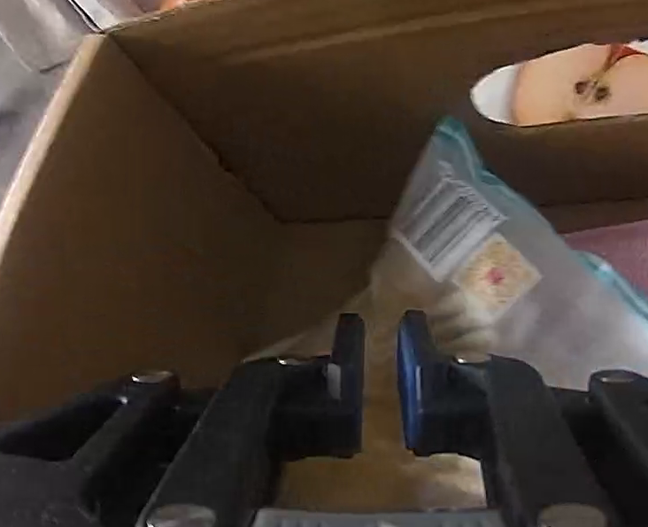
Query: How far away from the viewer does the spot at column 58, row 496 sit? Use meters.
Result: About 0.069 meters.
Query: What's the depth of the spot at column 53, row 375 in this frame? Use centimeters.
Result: About 17.7 centimeters.
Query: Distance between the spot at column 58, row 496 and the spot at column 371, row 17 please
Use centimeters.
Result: About 14.8 centimeters.
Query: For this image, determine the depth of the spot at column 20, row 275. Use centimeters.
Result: About 17.3 centimeters.
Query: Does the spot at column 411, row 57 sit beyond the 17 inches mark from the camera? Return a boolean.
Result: False
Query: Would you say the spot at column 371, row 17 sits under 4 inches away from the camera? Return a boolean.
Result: False
